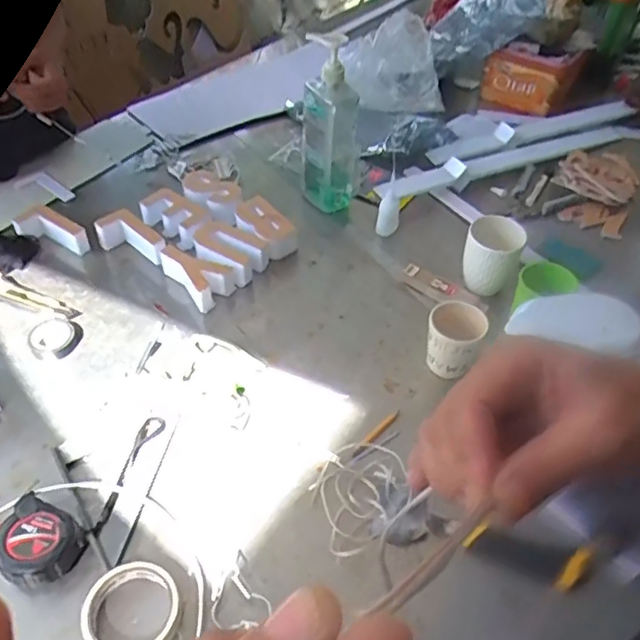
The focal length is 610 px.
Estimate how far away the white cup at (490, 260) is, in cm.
90.2
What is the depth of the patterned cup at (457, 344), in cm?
80.3
